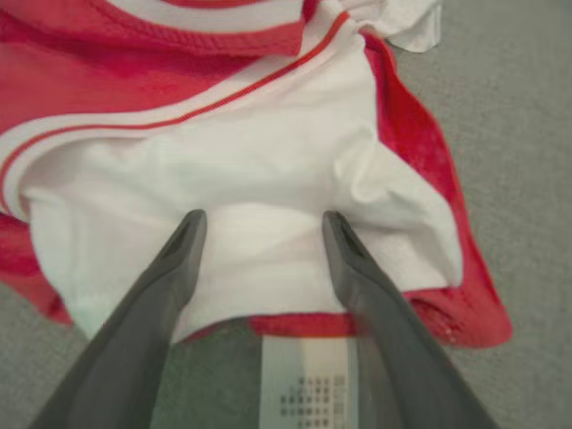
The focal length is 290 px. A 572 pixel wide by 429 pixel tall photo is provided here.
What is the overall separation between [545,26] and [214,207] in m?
0.25

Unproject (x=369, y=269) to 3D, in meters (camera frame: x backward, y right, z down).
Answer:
(-0.082, 0.022, 0.015)

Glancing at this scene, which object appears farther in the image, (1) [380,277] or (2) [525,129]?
(2) [525,129]

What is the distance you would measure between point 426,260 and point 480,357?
0.04m

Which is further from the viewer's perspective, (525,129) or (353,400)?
(525,129)

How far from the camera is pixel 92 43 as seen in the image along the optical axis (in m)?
0.11

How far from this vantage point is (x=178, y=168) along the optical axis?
0.313ft

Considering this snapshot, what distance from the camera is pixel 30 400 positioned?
0.08m

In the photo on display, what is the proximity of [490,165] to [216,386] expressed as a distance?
142 mm

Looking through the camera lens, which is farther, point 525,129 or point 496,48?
point 496,48

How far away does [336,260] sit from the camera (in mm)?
89

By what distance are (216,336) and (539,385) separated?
0.354 ft

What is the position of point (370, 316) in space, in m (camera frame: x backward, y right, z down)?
(-0.073, 0.020, 0.025)

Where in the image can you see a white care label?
(305, 381)

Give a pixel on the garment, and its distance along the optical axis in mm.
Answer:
[243,154], 97 mm

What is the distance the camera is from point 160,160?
9.5cm

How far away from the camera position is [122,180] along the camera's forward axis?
9.7 cm

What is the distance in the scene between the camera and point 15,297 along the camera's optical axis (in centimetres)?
9.6

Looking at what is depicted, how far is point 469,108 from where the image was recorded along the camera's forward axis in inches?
5.82
